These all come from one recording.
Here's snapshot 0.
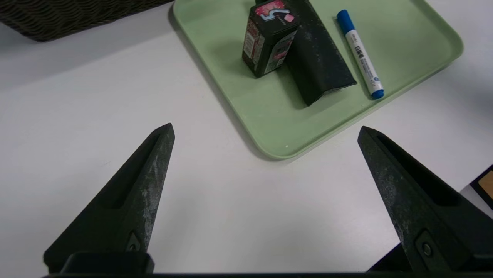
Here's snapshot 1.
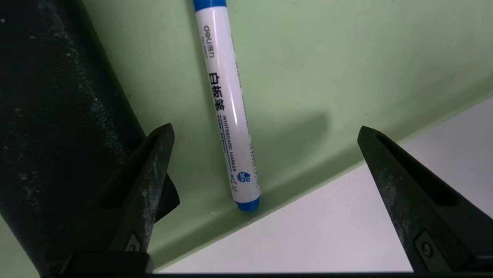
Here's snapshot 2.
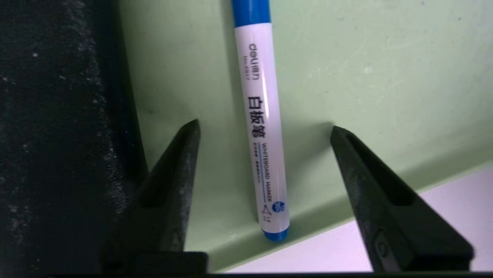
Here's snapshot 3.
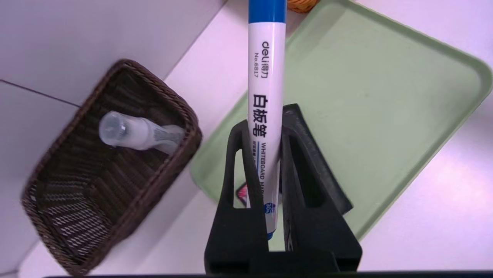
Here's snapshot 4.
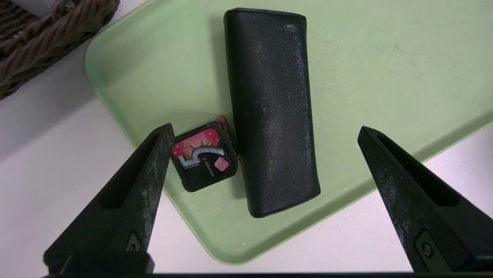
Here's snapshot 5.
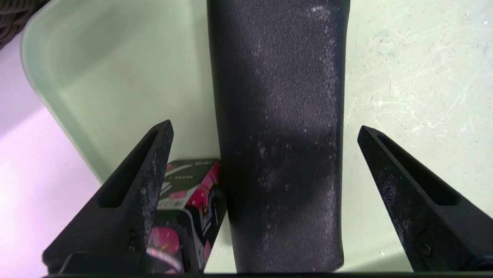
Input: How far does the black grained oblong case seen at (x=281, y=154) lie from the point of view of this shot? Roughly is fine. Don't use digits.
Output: Thirteen centimetres.
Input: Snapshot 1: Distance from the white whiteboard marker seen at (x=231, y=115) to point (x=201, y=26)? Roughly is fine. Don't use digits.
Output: Four centimetres.
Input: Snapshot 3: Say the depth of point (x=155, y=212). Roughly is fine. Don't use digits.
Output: Forty-four centimetres.
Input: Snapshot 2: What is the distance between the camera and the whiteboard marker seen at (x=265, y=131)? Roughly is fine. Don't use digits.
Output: Ten centimetres.
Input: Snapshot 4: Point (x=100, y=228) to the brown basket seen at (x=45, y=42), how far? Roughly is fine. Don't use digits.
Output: Fourteen centimetres.
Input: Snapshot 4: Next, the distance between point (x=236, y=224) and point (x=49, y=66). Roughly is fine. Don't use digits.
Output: Twenty-four centimetres.
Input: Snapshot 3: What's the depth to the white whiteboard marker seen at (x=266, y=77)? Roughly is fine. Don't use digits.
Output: Eleven centimetres.
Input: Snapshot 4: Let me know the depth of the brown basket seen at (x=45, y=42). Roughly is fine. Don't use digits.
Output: Fifteen centimetres.
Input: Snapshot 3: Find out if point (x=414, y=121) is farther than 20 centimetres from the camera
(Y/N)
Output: Y.
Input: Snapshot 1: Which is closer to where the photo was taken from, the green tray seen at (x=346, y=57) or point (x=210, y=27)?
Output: Point (x=210, y=27).
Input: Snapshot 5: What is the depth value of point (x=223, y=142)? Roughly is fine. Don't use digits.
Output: Fourteen centimetres.
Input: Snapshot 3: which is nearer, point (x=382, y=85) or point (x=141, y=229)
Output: Point (x=382, y=85).
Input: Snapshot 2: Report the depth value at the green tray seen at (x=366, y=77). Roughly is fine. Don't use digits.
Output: Eleven centimetres.
